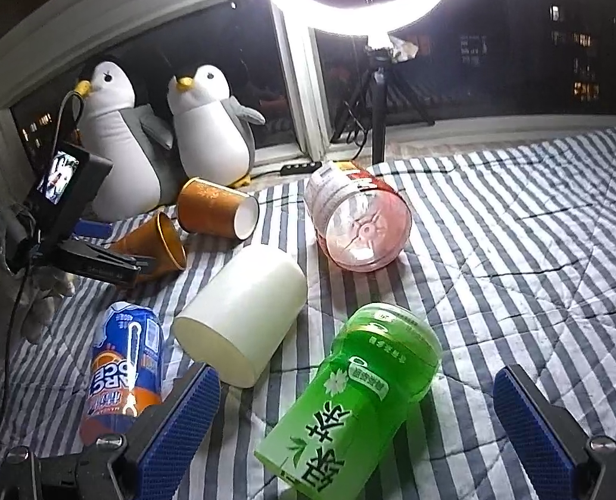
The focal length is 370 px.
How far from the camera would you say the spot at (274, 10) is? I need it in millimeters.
Somewhere near 503 mm.

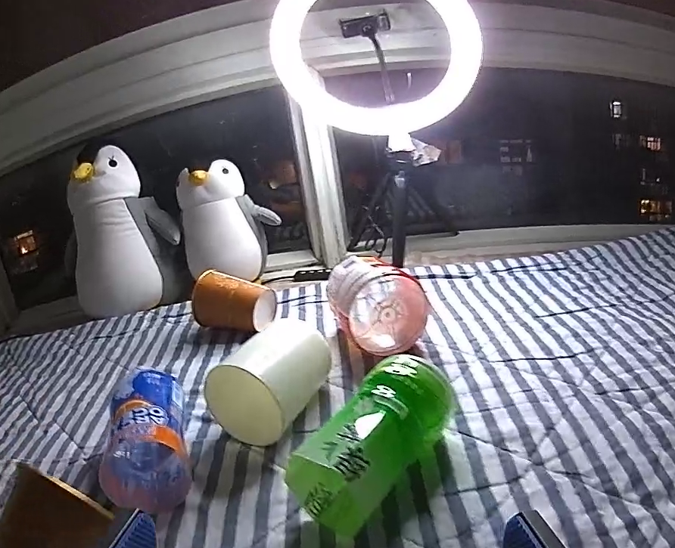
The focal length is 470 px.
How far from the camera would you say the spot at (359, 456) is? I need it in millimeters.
Somewhere near 247 mm.

